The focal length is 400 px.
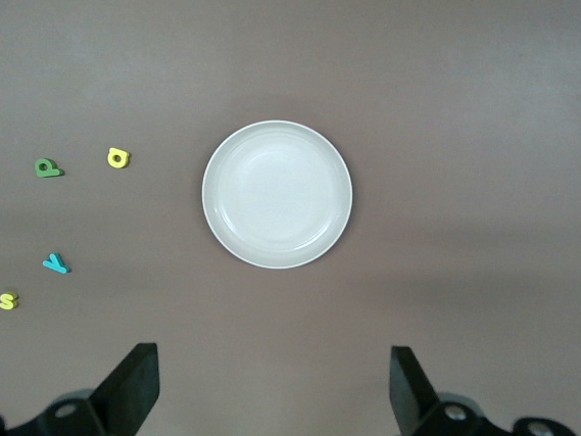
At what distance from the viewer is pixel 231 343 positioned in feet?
1.956

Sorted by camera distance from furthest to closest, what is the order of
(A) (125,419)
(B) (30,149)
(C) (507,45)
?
1. (B) (30,149)
2. (C) (507,45)
3. (A) (125,419)

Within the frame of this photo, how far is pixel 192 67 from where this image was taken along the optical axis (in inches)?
20.34

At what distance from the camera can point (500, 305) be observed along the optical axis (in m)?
0.567

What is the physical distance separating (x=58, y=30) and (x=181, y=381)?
0.521 meters

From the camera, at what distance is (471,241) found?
54.9 centimetres

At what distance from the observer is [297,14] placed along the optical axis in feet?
1.633

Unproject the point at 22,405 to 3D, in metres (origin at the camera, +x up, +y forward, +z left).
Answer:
(-0.293, 0.631, 0.417)

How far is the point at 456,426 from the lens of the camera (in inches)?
3.87

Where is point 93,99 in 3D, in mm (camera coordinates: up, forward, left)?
(158, 530, 263)

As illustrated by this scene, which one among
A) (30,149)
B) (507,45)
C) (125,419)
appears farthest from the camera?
(30,149)

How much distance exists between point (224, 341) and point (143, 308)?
12.8cm

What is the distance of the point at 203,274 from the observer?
0.575 metres

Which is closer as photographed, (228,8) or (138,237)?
(228,8)

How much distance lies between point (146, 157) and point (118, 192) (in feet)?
0.210

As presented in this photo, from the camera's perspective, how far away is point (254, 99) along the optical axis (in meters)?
0.522

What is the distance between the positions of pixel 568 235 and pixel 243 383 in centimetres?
52.2

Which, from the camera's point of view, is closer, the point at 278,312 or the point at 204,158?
the point at 204,158

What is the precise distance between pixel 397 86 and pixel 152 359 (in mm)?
469

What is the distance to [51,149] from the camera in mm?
546

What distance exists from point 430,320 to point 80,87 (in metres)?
0.585

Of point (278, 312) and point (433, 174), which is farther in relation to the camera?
point (278, 312)

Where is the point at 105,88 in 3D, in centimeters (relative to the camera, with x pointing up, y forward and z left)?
(17.2, 52.6, 24.5)
